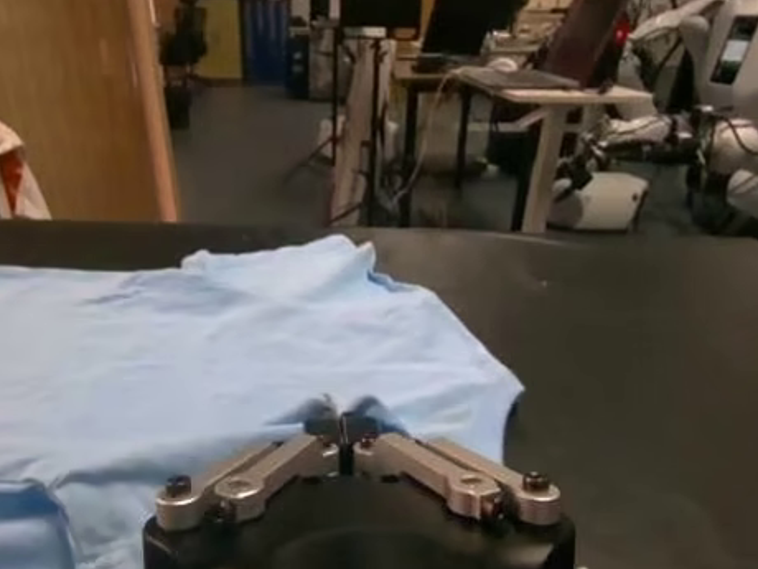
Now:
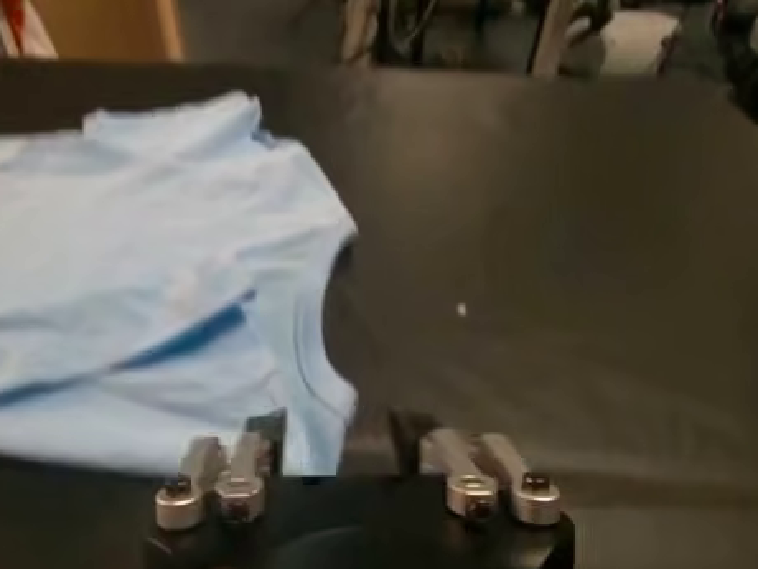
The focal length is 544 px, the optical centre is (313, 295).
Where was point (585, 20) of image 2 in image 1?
[566, 181]
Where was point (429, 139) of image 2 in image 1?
[468, 306]
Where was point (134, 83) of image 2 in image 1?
[120, 244]
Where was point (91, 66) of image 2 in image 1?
[74, 227]
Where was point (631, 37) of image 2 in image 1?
[605, 195]
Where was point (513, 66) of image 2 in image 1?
[496, 220]
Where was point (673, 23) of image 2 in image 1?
[642, 183]
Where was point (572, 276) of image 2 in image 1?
[717, 501]
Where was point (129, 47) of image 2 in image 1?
[124, 207]
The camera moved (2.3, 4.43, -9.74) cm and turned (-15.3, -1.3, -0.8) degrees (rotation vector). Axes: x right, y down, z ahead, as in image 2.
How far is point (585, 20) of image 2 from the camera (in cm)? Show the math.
Match in image 1: (566, 181)
Lens distortion: small
Corrected for the turn = (566, 181) rotated by (15.3, 1.3, 0.8) degrees = (610, 18)
Parallax in x = 610 - 585 = 25 px
Pixels from centre = 610 - 313 = 297 px
Depth = (focal length * move right - pixels from centre * move ahead) / parallax = (544 * 2.3 - 297 * (-9.74)) / 25 = (1251.2 - (-2892.78)) / 25 = 4143.98 / 25 = 165.8 cm
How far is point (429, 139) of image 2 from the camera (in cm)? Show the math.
Match in image 1: (468, 306)
Lens distortion: small
Corrected for the turn = (468, 306) rotated by (15.3, 1.3, 0.8) degrees = (487, 160)
Parallax in x = 487 - 429 = 58 px
Pixels from centre = 487 - 313 = 174 px
Depth = (focal length * move right - pixels from centre * move ahead) / parallax = (544 * 2.3 - 174 * (-9.74)) / 58 = (1251.2 - (-1694.76)) / 58 = 2945.96 / 58 = 50.8 cm
